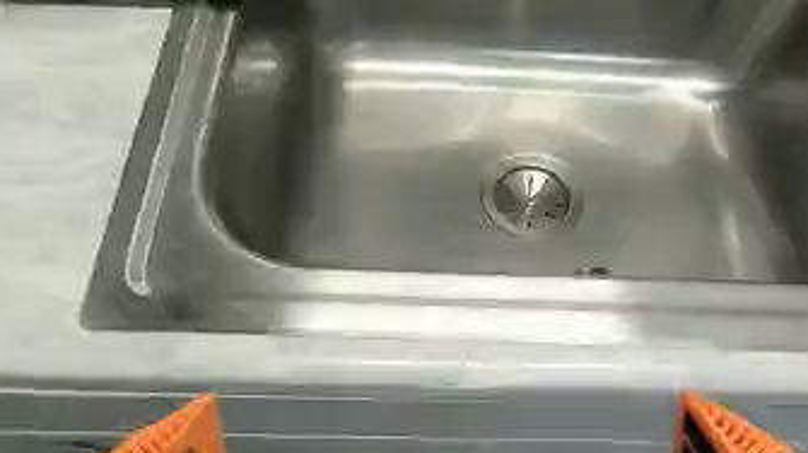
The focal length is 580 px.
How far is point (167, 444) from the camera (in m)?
0.151
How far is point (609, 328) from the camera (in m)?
0.342
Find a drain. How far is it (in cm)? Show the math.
Pixel: (529, 201)
Edges: (481, 196), (577, 196)
Size in pixels = 577 - 481 = 96 px
Real size ≈ 10.6 cm
Distance from the camera = focal length * real size / size in pixels = 580 * 10.6 / 96 = 64.0 cm
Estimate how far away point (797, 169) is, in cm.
58.3
